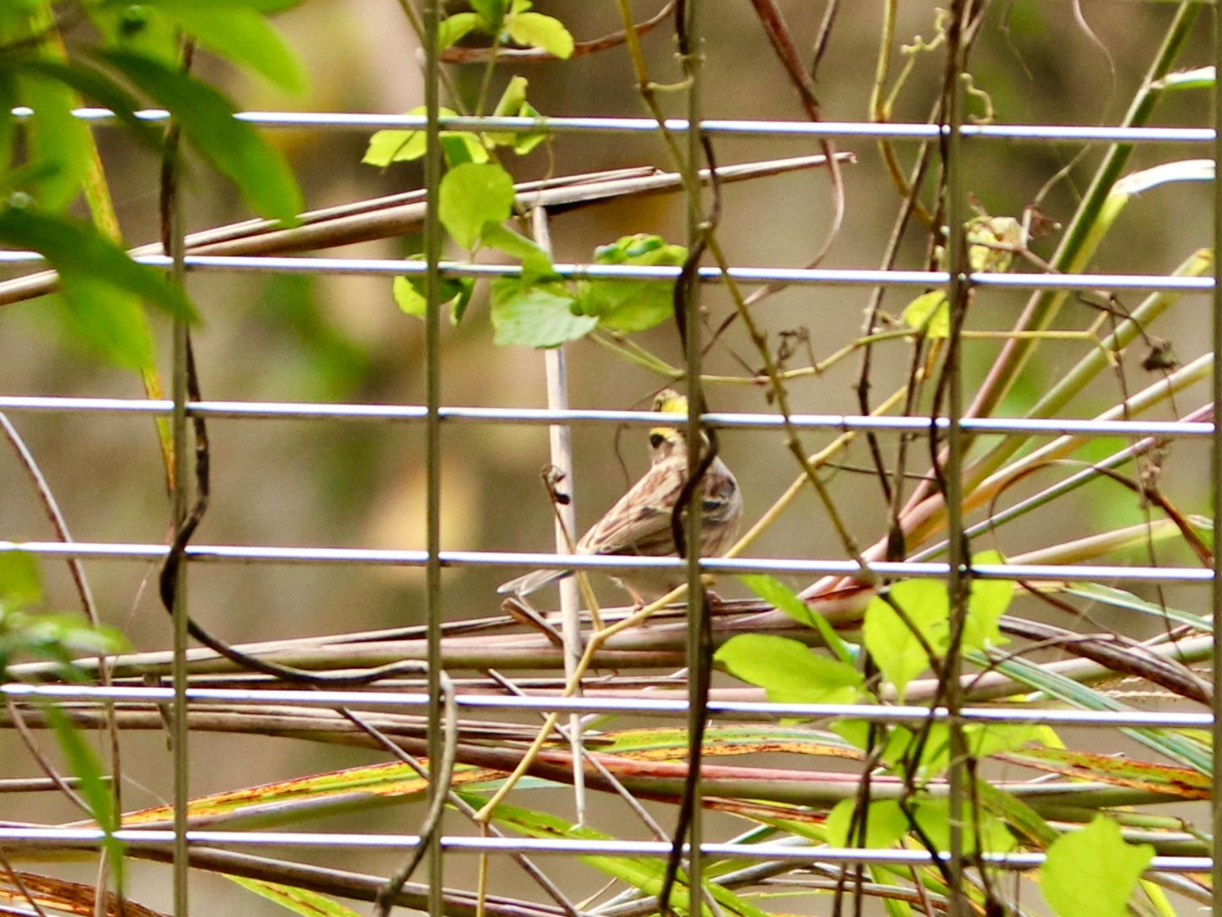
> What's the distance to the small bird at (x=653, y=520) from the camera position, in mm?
1148 millimetres.
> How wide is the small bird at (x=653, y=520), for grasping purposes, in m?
0.063 metres.
